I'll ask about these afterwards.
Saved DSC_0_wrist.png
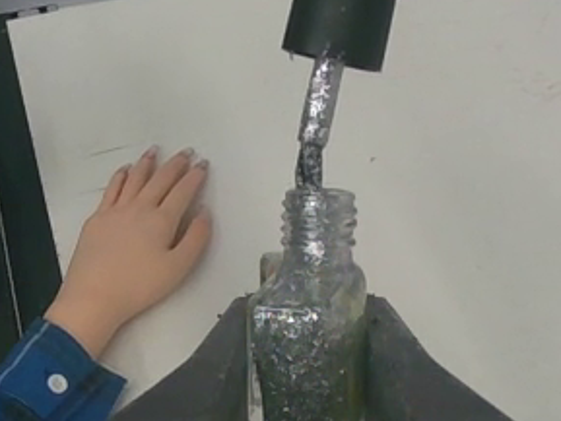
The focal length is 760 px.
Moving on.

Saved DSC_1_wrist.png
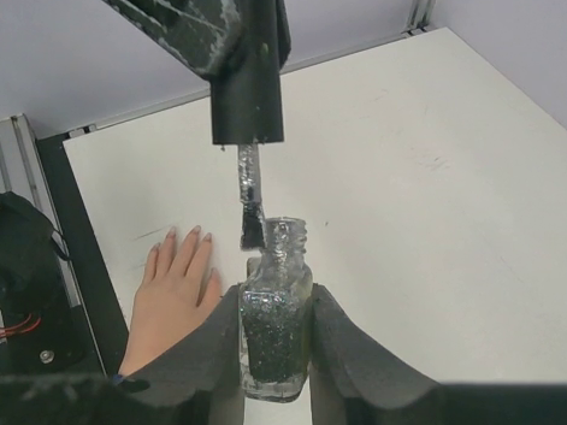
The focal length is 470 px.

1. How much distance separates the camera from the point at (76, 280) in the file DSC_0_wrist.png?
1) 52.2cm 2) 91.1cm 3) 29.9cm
1)
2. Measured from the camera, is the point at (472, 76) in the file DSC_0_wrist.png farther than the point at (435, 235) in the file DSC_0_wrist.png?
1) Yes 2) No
1)
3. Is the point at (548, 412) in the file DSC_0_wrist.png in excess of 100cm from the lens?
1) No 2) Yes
1)
